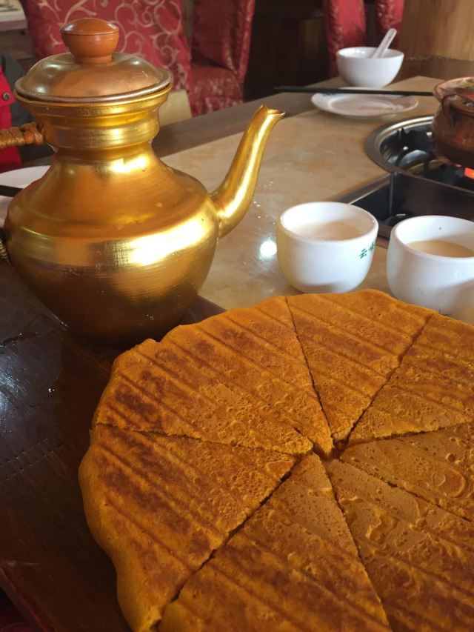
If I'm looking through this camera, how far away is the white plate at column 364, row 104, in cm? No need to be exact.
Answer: 115 cm
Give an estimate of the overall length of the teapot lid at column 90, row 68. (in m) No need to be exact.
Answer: 0.11 m
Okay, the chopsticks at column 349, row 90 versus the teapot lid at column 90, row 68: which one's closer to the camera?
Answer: the teapot lid
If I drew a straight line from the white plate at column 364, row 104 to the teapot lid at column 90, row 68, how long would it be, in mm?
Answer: 620 mm
